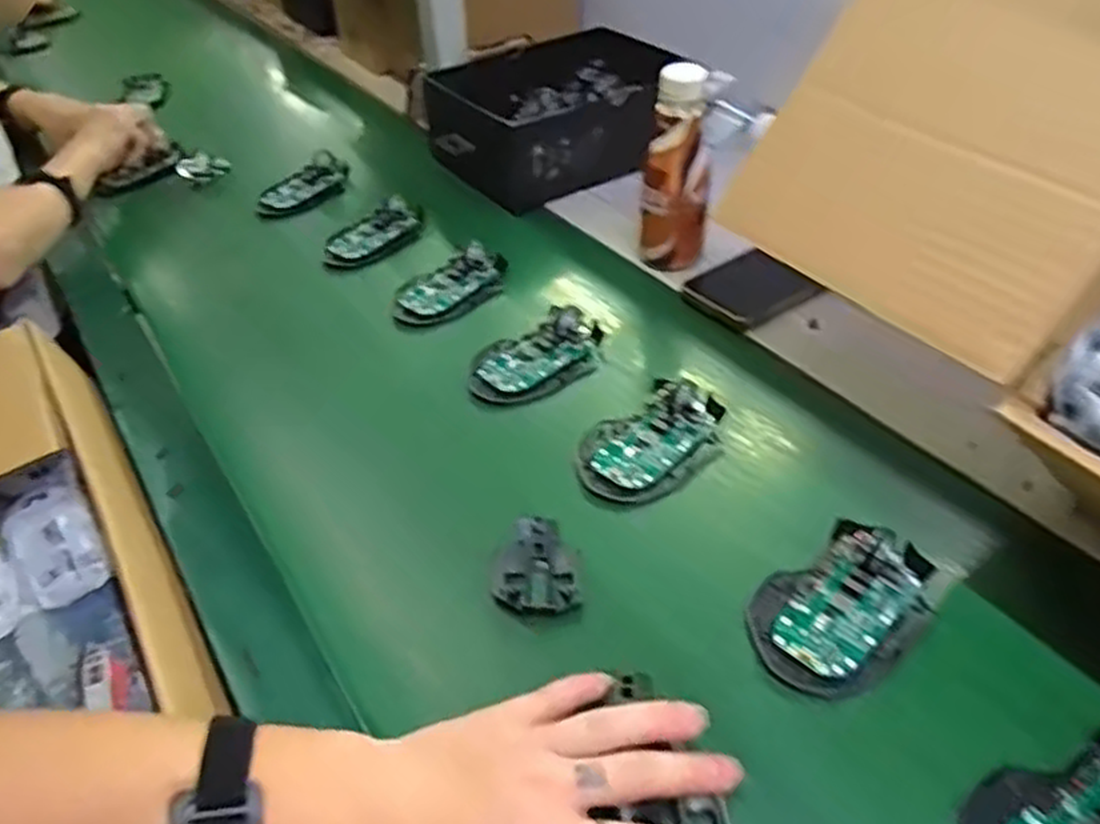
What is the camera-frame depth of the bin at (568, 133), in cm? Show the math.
Opposite edges: (427, 126), (682, 60)
Actual size across the line of sight ≈ 28.5 cm
Apparent size = √((682 - 427)² + (126 - 60)²) = 263 px
Focal length ≈ 830 px
Distance = focal length · actual size / apparent size = 830 · 28.5 / 263 = 89.9 cm
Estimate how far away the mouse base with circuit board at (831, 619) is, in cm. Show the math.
Opposite edges: (912, 543), (775, 680)
Actual size across the line of sight ≈ 10.6 cm
Apparent size = √((912 - 775)² + (680 - 543)²) = 194 px
Distance = focal length · actual size / apparent size = 830 · 10.6 / 194 = 45.4 cm
